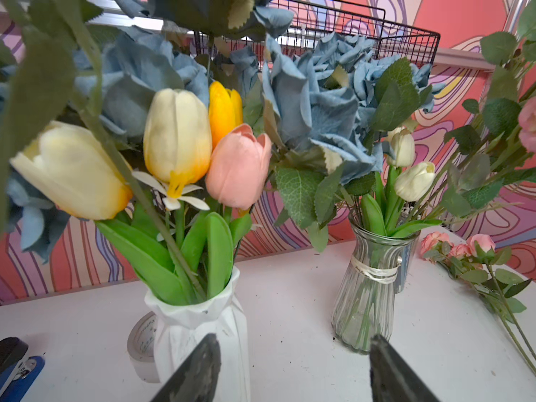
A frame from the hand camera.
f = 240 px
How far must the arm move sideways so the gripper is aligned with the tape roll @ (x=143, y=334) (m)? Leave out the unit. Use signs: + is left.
0.229
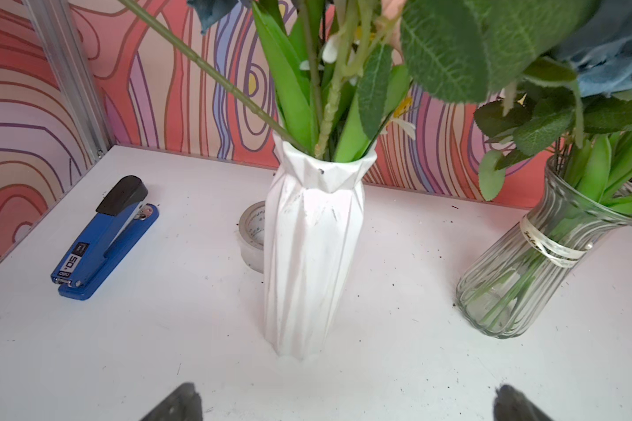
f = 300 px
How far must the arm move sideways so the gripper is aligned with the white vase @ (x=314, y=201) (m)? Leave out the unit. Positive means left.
0.017
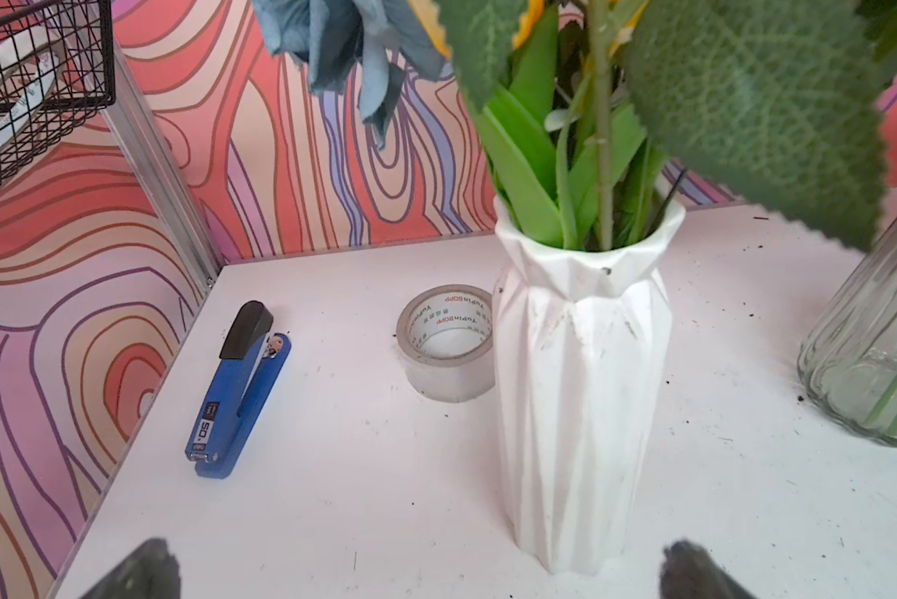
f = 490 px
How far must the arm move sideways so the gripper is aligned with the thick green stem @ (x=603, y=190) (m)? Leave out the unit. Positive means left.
-0.060
